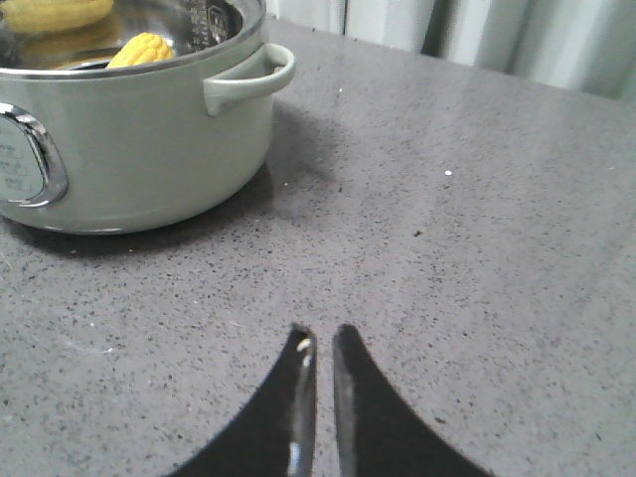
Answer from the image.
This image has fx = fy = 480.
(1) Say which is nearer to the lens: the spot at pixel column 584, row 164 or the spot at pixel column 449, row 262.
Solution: spot at pixel column 449, row 262
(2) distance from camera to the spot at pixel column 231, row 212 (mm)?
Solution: 394
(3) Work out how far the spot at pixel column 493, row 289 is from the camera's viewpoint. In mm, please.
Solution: 350
